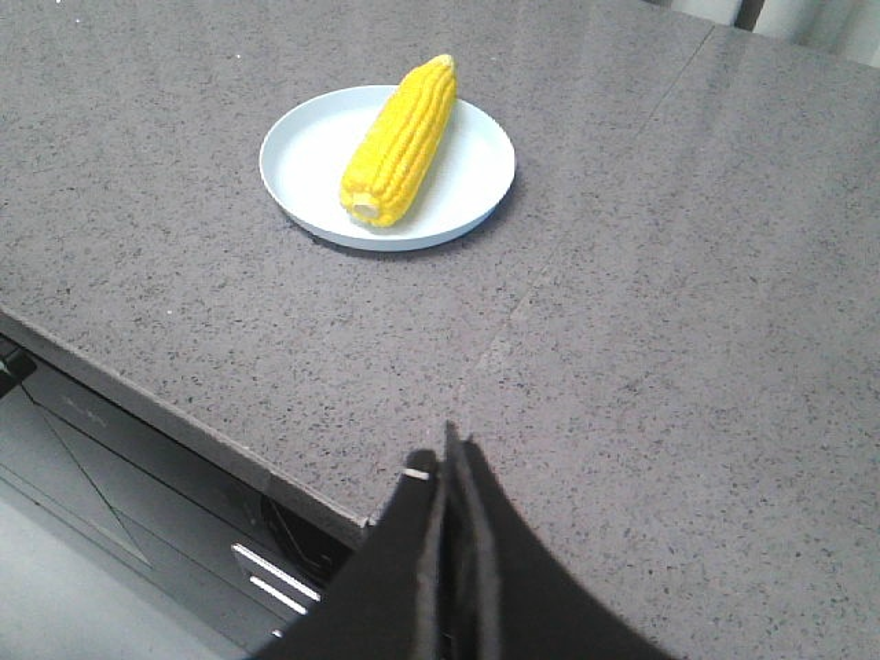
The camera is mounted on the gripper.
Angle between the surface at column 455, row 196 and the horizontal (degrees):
4°
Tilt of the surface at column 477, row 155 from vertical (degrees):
66°
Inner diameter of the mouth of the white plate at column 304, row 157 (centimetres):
17 centimeters
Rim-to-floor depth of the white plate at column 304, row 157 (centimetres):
2 centimeters
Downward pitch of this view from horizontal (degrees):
50°
